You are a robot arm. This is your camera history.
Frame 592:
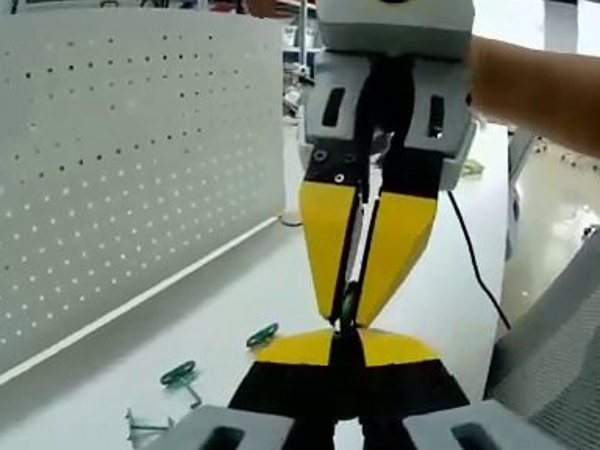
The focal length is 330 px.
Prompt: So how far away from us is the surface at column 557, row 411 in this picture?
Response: 18 centimetres

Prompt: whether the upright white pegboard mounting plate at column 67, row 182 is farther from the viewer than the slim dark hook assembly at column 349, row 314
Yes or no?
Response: yes

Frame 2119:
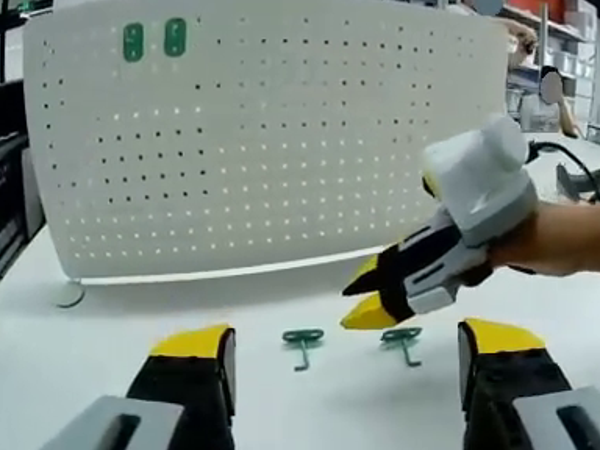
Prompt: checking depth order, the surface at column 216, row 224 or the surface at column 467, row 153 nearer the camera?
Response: the surface at column 467, row 153

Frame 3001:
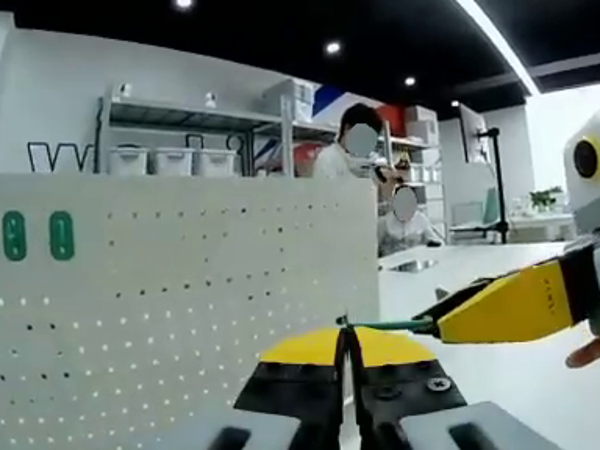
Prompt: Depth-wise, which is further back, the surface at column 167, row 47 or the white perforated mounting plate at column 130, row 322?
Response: the surface at column 167, row 47

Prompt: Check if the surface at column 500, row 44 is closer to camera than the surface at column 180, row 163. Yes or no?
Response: no

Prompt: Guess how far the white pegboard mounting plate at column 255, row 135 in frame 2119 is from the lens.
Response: 39 centimetres

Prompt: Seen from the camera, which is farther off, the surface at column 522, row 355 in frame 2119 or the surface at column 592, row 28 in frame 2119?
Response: the surface at column 592, row 28 in frame 2119

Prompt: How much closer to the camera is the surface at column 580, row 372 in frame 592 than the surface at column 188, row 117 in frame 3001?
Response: 222 centimetres

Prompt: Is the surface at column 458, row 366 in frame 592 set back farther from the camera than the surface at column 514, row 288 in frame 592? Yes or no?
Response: no

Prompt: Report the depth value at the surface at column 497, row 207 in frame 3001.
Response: 185 centimetres

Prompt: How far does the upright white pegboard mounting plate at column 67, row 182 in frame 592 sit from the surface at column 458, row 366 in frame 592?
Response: 46 centimetres

